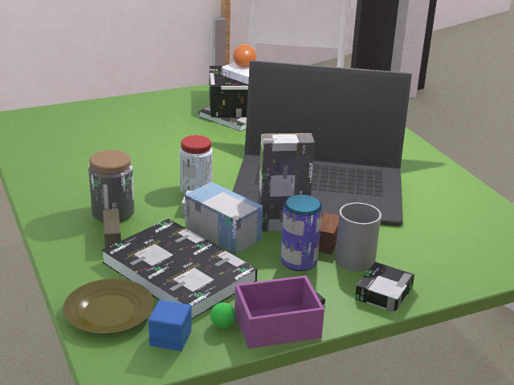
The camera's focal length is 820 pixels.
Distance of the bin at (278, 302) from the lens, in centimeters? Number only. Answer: 133
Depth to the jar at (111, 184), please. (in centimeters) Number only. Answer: 150
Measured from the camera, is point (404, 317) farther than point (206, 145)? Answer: nope
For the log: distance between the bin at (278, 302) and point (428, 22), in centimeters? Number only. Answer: 341
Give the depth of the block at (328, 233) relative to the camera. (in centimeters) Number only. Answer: 146
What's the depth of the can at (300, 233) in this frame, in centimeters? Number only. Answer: 139
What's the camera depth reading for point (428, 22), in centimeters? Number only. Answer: 443
